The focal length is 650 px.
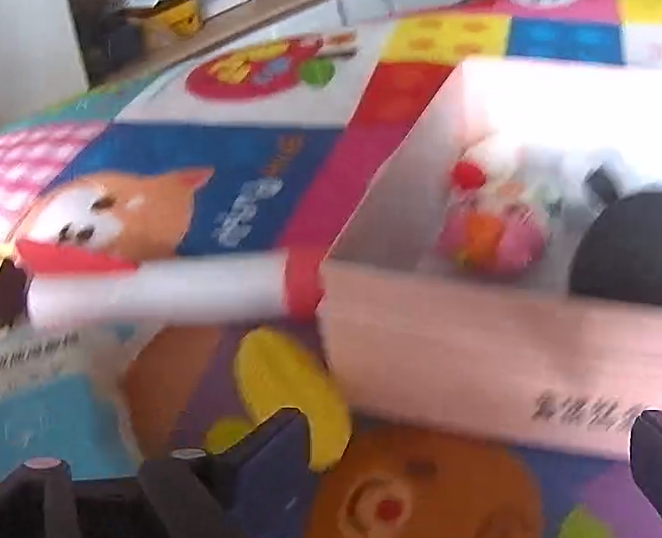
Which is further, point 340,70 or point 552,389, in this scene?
point 340,70

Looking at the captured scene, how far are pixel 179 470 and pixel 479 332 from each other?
0.130m

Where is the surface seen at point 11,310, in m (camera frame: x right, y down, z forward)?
(-0.168, 0.021, 0.317)

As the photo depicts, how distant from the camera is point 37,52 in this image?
119.4 cm

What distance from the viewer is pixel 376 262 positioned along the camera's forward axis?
9.98 inches

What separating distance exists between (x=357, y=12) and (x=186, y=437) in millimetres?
1833

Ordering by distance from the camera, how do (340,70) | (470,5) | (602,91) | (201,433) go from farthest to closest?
(470,5) > (340,70) > (602,91) > (201,433)

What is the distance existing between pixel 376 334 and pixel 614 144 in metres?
0.200

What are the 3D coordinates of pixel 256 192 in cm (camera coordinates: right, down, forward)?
(-4.5, -4.5, 39.6)

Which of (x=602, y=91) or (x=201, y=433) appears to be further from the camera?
(x=602, y=91)

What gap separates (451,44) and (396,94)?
8.8 cm

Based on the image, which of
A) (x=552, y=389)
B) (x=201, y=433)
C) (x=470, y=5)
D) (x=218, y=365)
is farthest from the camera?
(x=470, y=5)

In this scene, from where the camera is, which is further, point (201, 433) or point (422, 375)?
point (201, 433)

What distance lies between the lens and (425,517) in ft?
0.690

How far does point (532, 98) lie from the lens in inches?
13.23

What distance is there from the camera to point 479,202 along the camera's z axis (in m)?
0.289

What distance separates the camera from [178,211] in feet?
1.291

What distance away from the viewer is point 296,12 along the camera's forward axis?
171.4cm

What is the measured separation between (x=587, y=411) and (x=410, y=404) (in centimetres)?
6.3

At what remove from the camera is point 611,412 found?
197mm

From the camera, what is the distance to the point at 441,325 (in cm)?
20.4

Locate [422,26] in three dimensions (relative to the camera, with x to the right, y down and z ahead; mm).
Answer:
(75, -212, 550)

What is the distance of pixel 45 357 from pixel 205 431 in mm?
70
